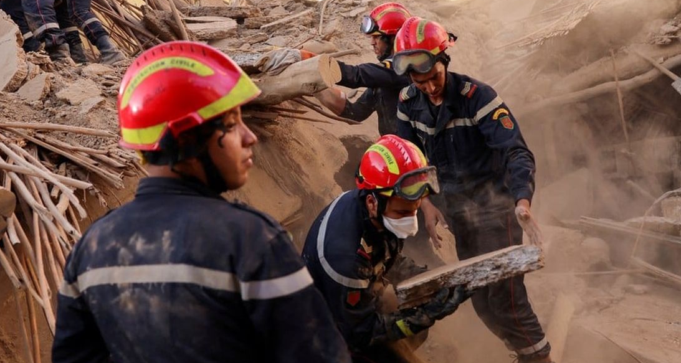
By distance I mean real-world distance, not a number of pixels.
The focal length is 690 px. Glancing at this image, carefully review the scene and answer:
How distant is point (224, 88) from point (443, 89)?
109 inches

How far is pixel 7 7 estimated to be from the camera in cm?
622

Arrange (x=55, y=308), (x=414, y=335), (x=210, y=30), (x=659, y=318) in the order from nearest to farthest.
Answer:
(x=55, y=308)
(x=414, y=335)
(x=659, y=318)
(x=210, y=30)

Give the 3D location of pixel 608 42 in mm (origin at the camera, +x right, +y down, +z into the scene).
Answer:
(3105, -1626, 8182)

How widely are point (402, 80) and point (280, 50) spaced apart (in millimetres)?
954

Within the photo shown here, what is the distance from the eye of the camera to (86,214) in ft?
10.4

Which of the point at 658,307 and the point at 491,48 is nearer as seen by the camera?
the point at 658,307

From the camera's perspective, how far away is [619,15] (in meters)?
8.03

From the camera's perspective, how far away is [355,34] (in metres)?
7.95

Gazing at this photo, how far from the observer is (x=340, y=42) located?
7731 mm

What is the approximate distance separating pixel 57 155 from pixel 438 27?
2.36 m

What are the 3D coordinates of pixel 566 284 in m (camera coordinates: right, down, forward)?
(1.95, 0.90, 6.16)

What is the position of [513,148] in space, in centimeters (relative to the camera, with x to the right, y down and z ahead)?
(102, -20, 413)

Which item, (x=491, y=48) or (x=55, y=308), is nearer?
(x=55, y=308)

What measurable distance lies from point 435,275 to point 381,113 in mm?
2083

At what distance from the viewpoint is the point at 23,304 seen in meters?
3.38

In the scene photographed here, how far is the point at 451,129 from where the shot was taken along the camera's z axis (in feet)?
14.4

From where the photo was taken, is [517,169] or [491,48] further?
[491,48]

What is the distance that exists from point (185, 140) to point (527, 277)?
4836mm

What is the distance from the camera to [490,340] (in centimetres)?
523

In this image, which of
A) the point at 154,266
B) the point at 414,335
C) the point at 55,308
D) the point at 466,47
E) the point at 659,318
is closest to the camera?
the point at 154,266

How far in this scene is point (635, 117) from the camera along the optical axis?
8411 mm

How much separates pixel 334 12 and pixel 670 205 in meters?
4.23
